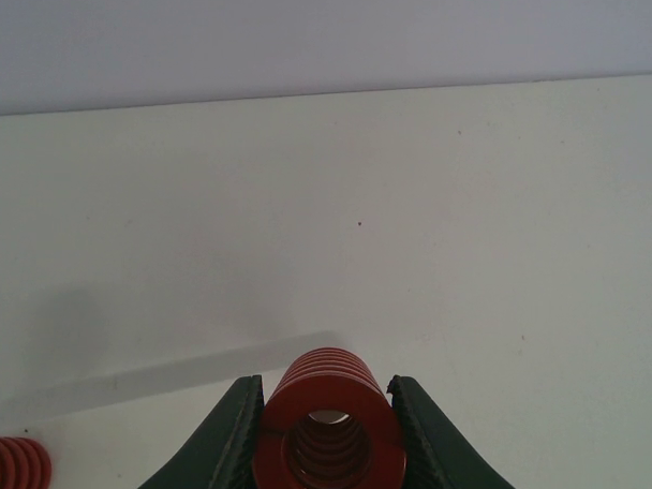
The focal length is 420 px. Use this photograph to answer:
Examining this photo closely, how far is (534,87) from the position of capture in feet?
0.86

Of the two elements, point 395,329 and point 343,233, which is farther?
point 343,233

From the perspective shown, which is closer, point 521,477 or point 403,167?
point 521,477

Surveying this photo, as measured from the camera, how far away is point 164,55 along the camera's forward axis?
0.22 meters

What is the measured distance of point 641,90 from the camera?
0.27 m

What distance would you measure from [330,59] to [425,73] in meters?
0.06

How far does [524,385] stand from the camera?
0.19 meters

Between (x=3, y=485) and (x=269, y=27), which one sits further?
(x=269, y=27)

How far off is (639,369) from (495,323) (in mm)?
69

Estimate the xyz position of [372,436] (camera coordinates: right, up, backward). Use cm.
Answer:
(0.7, -3.1, -6.6)

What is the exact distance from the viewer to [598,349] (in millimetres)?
196

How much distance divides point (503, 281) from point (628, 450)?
8.8 cm

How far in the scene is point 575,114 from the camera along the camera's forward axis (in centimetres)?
25.6

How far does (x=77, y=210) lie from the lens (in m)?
0.21

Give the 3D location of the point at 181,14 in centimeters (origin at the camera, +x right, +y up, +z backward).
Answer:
(-7.0, 11.1, -20.4)

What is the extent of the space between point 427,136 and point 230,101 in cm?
11.7

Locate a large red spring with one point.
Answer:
[328,431]

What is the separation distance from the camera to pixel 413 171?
0.23 metres
